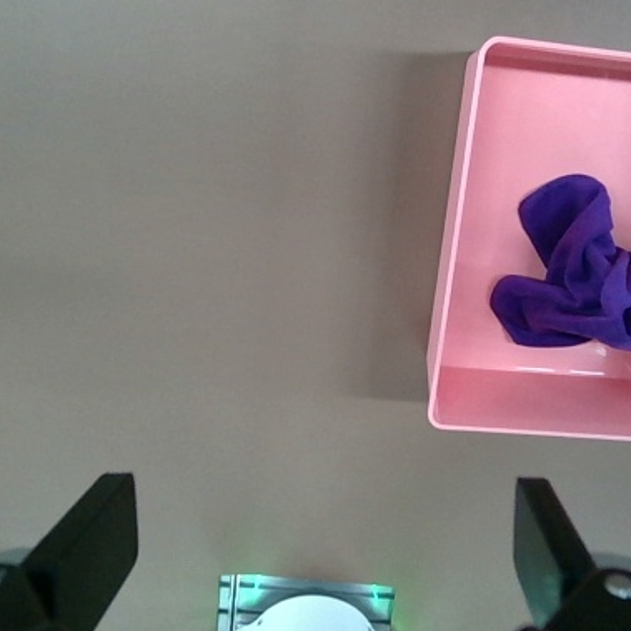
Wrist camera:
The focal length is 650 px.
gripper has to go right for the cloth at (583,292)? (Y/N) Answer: Y
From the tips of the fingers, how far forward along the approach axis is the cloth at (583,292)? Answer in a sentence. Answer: The remaining forward travel before the fingers are even with the cloth at (583,292) is 38.0 centimeters.
